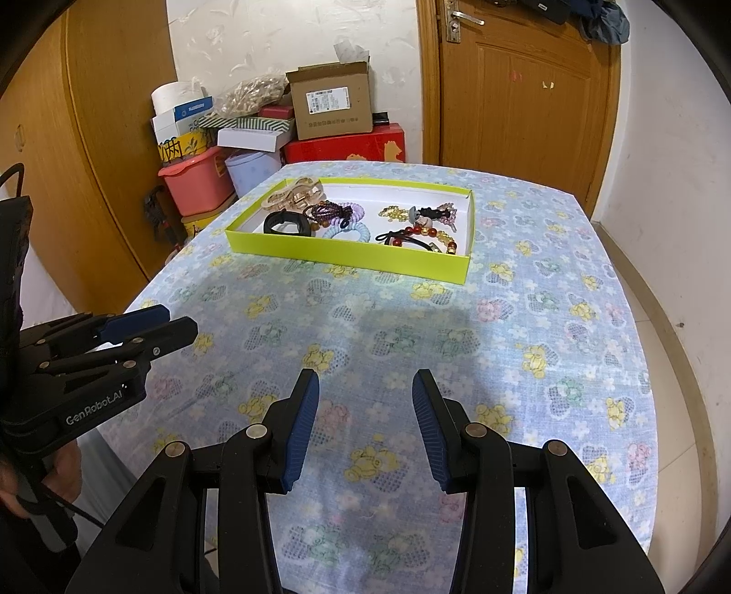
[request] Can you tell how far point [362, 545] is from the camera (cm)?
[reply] 11.7cm
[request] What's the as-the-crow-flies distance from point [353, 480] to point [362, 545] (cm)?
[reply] 4.3cm
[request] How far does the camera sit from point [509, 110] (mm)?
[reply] 752mm
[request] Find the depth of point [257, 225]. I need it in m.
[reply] 0.357m
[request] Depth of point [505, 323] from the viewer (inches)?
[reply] 8.5in
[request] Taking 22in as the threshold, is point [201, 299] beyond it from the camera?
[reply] no
